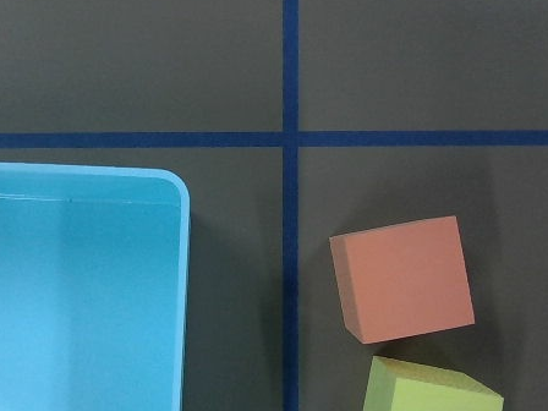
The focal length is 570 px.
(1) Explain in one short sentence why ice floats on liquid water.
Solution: Ice floats because it is less dense than liquid water.
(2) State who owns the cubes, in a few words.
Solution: Can't tell from the photo
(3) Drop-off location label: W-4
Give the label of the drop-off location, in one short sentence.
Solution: The drop-off location label is W-4.
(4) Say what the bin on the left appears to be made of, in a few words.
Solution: Smooth, molded plastic
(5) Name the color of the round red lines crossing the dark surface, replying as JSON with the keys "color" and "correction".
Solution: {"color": "dark blue", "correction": "The lines are straight and dark blue, not round and red."}
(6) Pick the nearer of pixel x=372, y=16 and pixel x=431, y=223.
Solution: pixel x=431, y=223
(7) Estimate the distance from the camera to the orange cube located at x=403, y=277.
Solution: 319 millimetres
